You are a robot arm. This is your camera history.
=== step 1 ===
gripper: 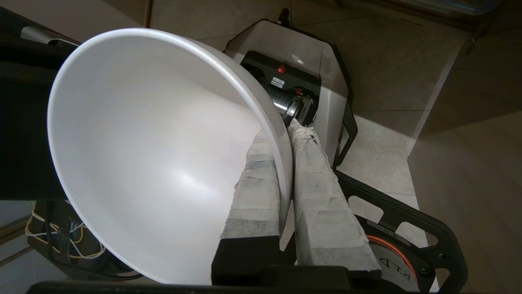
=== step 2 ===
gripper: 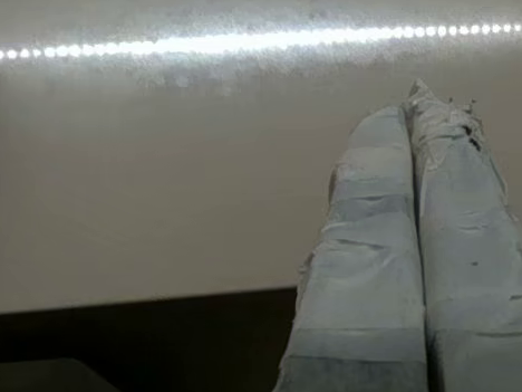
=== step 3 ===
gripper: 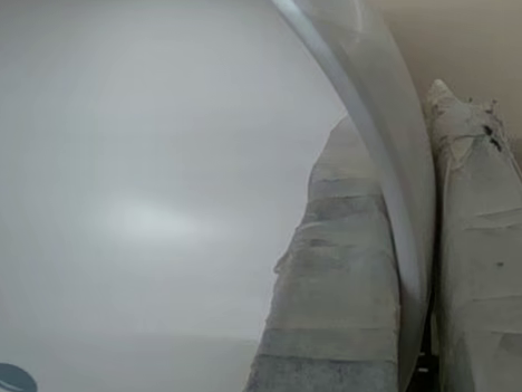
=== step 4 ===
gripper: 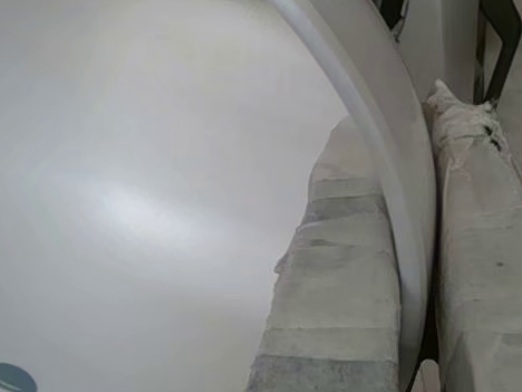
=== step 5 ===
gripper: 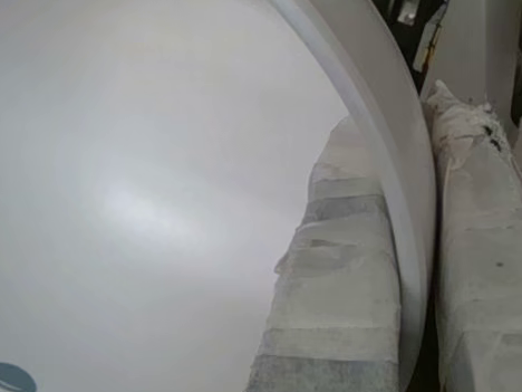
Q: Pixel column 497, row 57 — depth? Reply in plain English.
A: Looks like 31 inches.
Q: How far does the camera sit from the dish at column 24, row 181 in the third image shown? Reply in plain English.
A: The camera is 8 inches from the dish at column 24, row 181 in the third image shown.
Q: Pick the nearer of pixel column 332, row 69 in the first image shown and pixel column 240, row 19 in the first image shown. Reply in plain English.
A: Looks like pixel column 332, row 69 in the first image shown.
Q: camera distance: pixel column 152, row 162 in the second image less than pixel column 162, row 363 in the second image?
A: Yes.
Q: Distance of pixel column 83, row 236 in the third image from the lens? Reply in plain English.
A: The depth is 8 inches.
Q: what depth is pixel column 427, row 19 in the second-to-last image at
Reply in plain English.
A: I'd estimate 30 inches.
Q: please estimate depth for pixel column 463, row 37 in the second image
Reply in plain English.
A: Estimated at 10 inches.
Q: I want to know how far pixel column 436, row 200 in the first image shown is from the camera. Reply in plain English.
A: About 21 inches from the camera.
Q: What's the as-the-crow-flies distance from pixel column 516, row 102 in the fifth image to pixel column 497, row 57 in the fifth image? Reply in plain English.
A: Straight line: 4 inches.
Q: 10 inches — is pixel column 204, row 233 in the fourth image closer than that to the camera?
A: Yes.
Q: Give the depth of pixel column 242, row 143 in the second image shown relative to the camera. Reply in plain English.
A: Pixel column 242, row 143 in the second image shown sits about 10 inches away.
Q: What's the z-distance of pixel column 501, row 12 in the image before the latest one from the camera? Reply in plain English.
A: I'd say 30 inches.
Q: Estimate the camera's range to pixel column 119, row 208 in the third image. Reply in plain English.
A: Somewhere near 8 inches.
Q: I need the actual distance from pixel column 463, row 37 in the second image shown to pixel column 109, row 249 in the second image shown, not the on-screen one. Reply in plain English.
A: The distance is about 6 inches.
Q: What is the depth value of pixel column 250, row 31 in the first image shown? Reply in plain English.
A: About 31 inches from the camera.
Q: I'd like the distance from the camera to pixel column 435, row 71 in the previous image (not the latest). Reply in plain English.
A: Roughly 31 inches.
